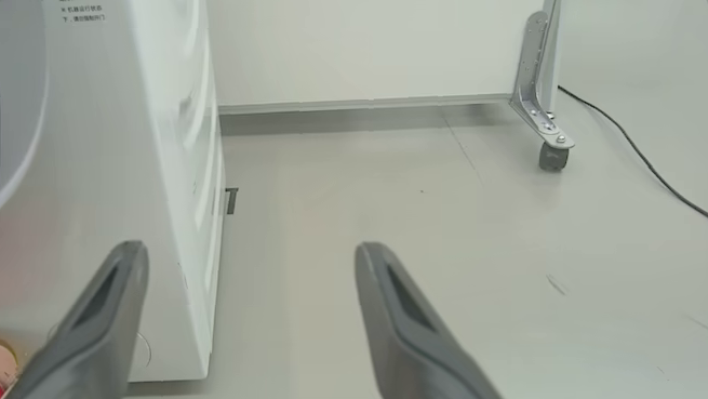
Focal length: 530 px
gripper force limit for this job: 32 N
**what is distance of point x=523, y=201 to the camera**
92.0 cm.

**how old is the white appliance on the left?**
can't tell from a photo

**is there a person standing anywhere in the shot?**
no, there's nobody in view.

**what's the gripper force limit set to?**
32 N

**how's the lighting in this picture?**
it's bright and fairly even, with only soft shadows.

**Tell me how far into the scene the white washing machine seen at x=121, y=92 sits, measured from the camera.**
34.7 cm.

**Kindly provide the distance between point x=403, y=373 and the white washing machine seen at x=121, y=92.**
32.9 cm.

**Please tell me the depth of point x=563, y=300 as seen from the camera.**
73.9 cm.

